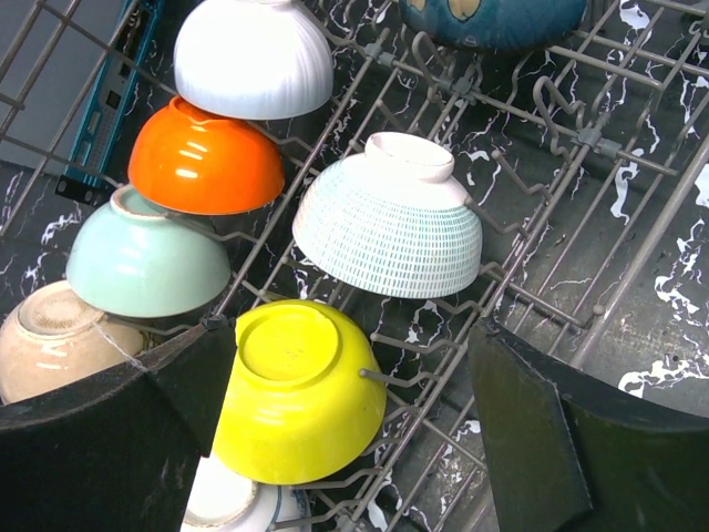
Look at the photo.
<question>Taking 0.2 metres as the threshold, is the spot at (x=363, y=40) beyond it from the camera?</question>
<answer>yes</answer>
<question>quick q: the spot at (x=211, y=435) under 0.07 metres from the cam?</question>
<answer>no</answer>
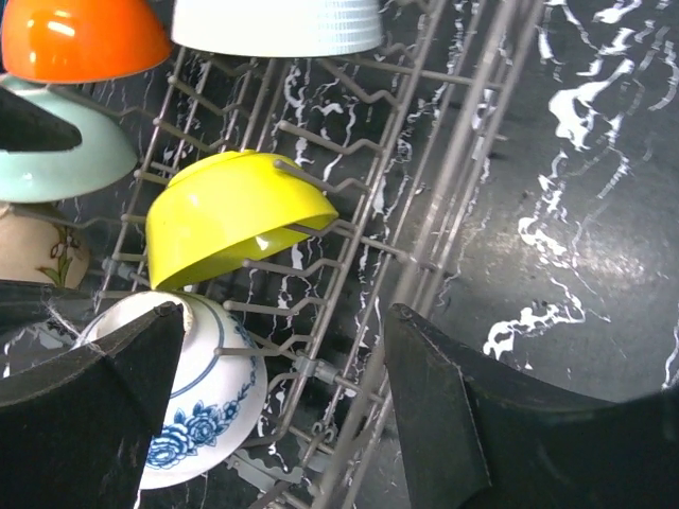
<question>Taking 0.1 metres as the threshold, is the spot at (x=241, y=436) beyond it from the camera?</question>
<answer>yes</answer>
<question>quick q: the spot at (x=163, y=74) under 0.6 metres from the cam?</question>
<answer>yes</answer>
